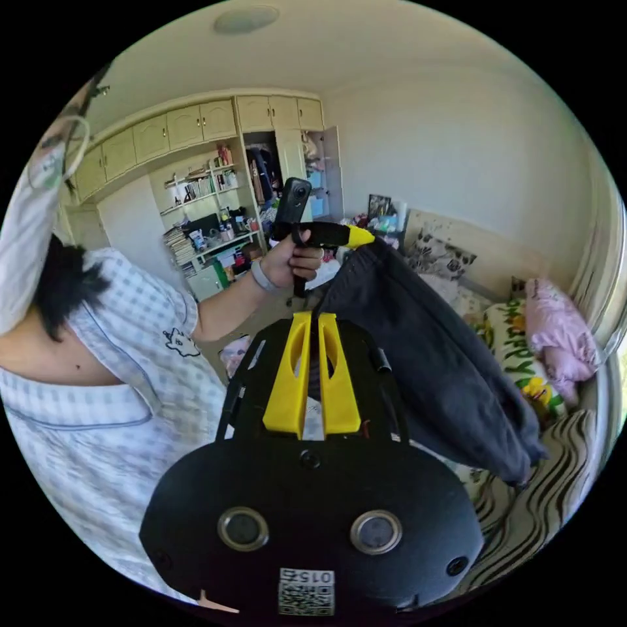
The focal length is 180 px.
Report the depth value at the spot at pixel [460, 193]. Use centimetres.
103.3 centimetres
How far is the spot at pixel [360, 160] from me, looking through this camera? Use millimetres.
1651 millimetres
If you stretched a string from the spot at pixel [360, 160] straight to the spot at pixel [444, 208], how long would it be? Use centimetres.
114.5 centimetres
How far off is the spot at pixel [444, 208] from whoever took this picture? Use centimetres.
122.7 centimetres
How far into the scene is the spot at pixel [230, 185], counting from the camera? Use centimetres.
199.0 centimetres
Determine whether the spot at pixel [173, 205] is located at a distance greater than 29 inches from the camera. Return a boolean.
true
